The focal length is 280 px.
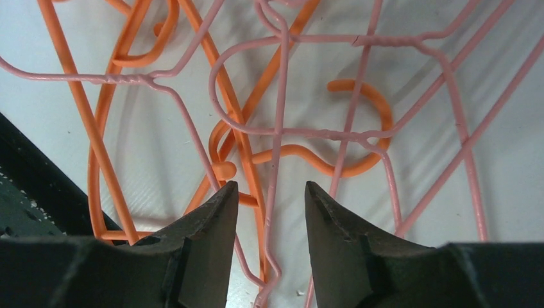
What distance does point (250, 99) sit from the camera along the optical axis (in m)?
0.178

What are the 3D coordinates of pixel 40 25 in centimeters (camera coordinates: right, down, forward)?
(-17.1, -9.3, 20.0)

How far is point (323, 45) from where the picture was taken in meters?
0.167

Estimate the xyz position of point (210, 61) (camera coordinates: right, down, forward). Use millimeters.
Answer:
(-40, -58, 171)

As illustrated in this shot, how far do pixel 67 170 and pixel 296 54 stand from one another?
7.96 inches

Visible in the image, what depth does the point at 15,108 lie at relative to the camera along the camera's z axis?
0.715ft

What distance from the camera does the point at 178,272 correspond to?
5.4 centimetres

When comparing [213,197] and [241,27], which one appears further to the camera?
[241,27]

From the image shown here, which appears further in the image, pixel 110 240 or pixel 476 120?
pixel 110 240

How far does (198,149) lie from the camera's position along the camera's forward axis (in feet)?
0.622

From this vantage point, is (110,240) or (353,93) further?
(110,240)

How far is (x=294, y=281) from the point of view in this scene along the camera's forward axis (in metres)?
0.202

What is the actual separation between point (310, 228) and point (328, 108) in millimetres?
82

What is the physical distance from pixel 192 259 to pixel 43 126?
0.229 m

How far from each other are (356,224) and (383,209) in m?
0.104

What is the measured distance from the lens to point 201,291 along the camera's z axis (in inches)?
2.81

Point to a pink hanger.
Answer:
[278, 128]

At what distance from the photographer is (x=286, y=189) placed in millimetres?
189
